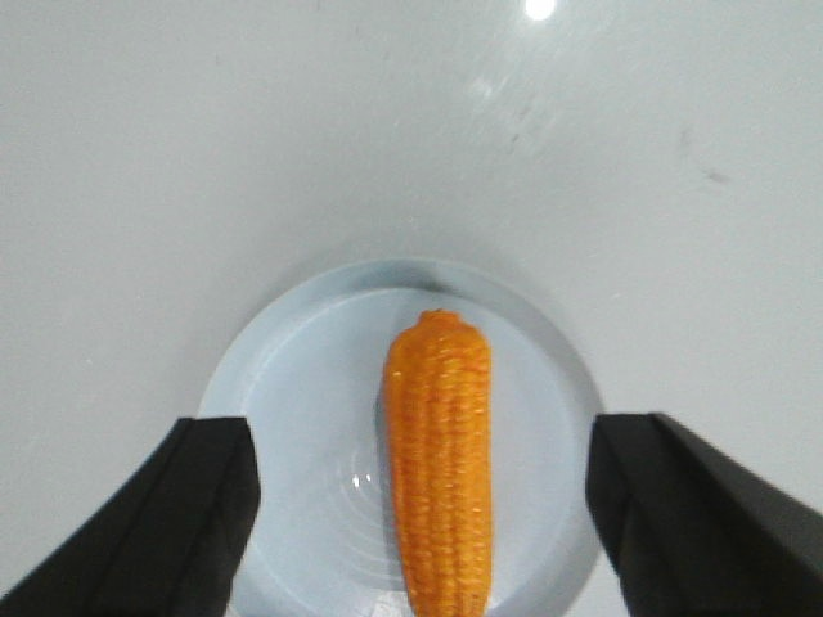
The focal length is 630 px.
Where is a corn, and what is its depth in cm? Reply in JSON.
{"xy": [435, 379], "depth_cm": 24.5}
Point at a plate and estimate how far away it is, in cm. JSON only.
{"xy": [301, 372], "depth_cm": 29.5}
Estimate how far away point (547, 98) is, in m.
0.296
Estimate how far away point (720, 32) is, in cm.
29.3
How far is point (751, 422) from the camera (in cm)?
28.7
